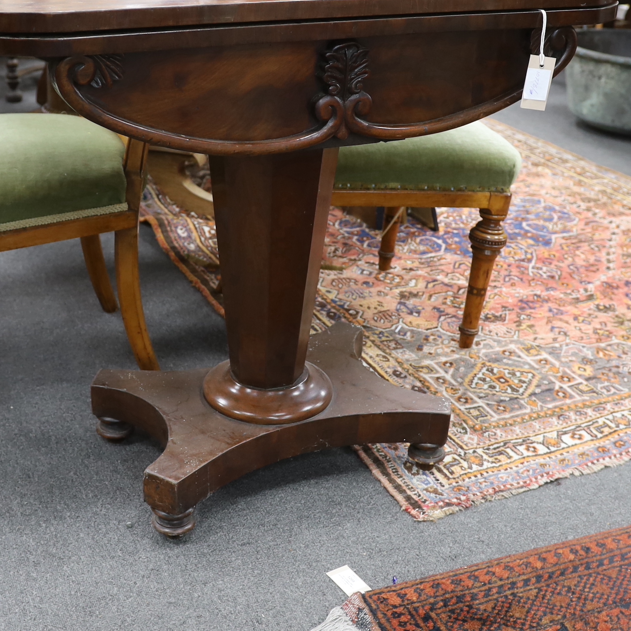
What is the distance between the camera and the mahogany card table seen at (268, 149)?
1.53 m
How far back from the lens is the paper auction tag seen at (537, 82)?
1.58 m
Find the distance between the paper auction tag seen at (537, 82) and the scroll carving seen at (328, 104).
0.27 m
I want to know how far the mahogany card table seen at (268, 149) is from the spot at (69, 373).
0.71 m
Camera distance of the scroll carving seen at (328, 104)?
1.53 m
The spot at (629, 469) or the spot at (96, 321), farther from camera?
the spot at (96, 321)
